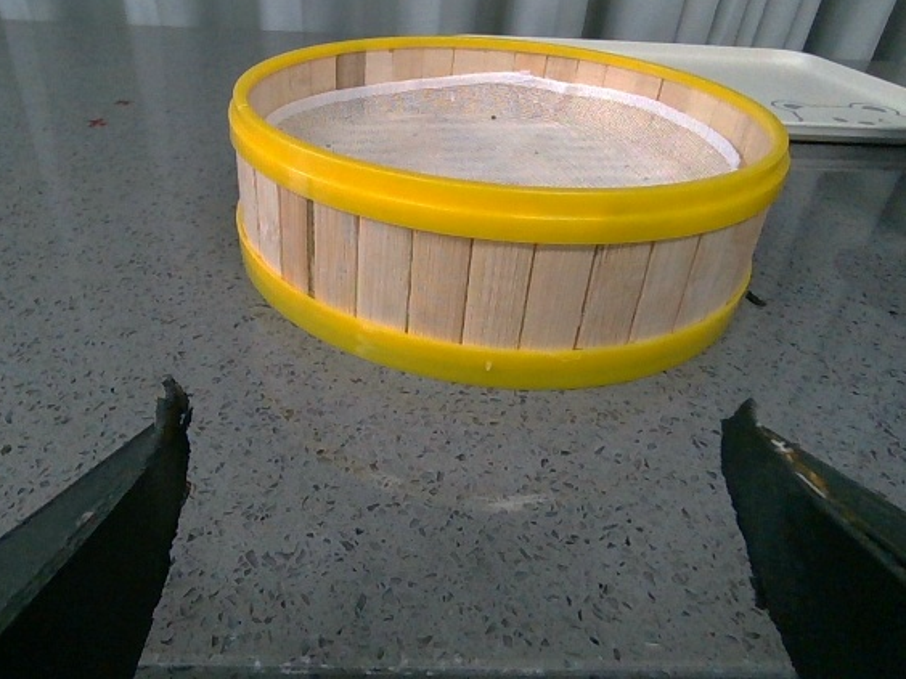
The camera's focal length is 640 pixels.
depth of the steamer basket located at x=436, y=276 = 19 cm
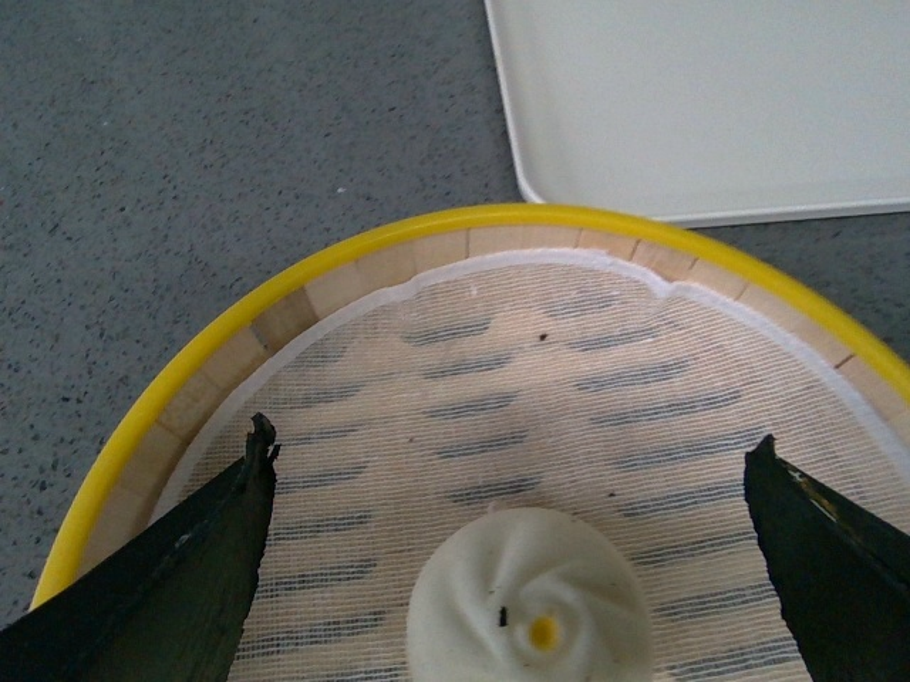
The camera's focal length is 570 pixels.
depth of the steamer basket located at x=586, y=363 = 18 cm
